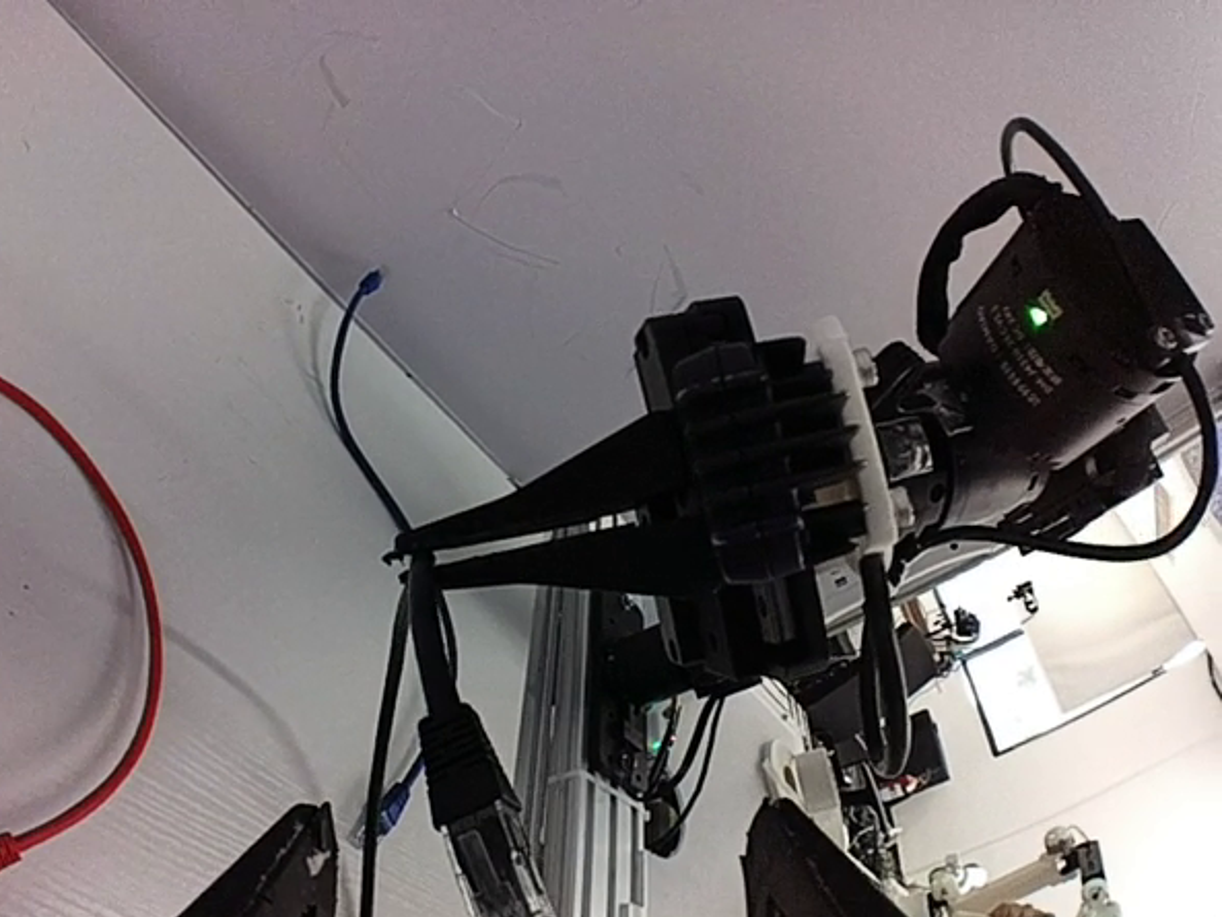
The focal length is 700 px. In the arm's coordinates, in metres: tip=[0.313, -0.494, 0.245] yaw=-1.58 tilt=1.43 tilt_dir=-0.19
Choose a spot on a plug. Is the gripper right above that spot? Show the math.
Plug: pixel (472, 802)
Spot straight below the gripper: (466, 865)
Gap right in the image ≈ 0.000 m
Gap up in the image ≈ 0.012 m
Image right, in the arm's axes = (cos(yaw), sin(yaw)) = (cos(-1.58), sin(-1.58)) = (-0.009, -1.000)
Image up, in the arm's axes = (-sin(yaw), cos(yaw)) = (1.000, -0.009)
Move = gap right · image right + gap up · image up = 0.000 · (-0.009, -1.000) + 0.012 · (1.000, -0.009) = (0.012, 0.000) m
Goal = tip + move = (0.313, -0.494) + (0.012, 0.000) = (0.325, -0.494) m
Length of the move = √(0.012² + 0.000²) = 0.012 m
Lined up (within 0.02 m)? 0.012 < 0.02, so yes
